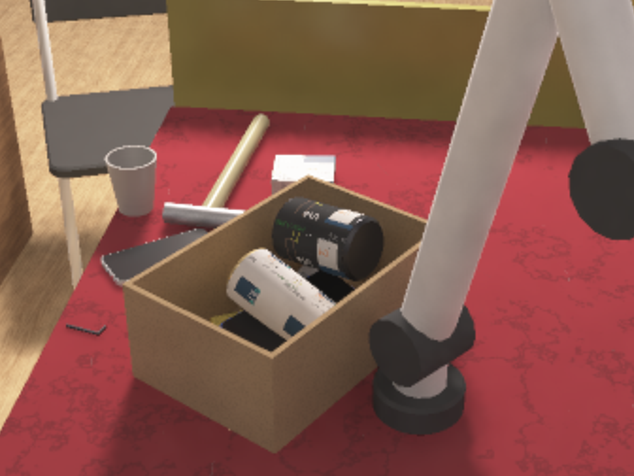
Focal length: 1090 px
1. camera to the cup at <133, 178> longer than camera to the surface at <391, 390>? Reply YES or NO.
YES
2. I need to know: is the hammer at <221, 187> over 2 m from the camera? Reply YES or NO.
NO
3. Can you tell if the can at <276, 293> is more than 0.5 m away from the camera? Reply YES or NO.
YES
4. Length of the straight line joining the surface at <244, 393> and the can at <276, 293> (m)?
0.13
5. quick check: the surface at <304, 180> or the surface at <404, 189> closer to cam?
surface at <304, 180>
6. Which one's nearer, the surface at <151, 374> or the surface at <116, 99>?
surface at <151, 374>
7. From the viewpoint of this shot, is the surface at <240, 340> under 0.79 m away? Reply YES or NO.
NO
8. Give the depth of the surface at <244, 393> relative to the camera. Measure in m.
1.08
